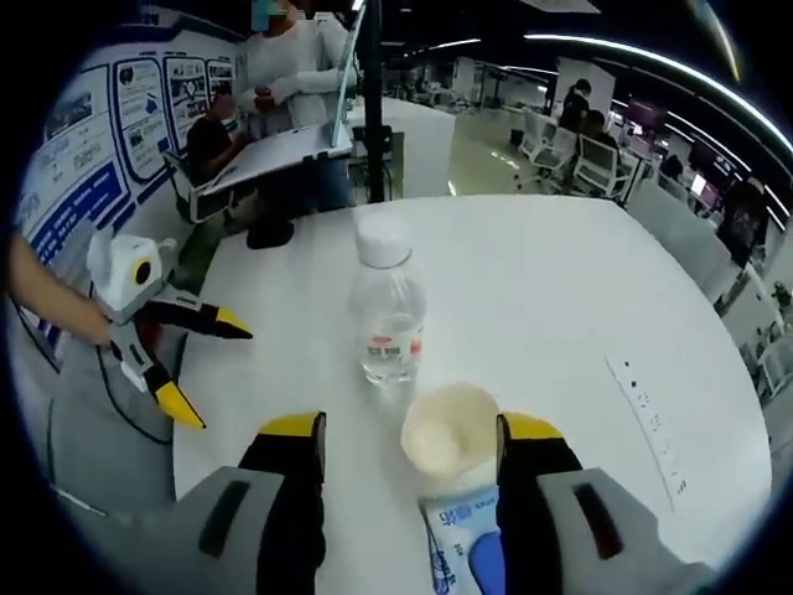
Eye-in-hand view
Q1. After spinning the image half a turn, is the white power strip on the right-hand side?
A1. no

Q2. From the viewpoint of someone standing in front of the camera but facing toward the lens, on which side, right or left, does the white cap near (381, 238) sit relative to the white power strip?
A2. right

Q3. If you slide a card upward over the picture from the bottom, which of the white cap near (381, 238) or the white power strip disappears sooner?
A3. the white power strip

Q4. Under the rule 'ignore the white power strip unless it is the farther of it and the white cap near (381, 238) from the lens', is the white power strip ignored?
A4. no

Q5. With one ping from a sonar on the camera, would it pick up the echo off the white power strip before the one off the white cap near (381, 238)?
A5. no

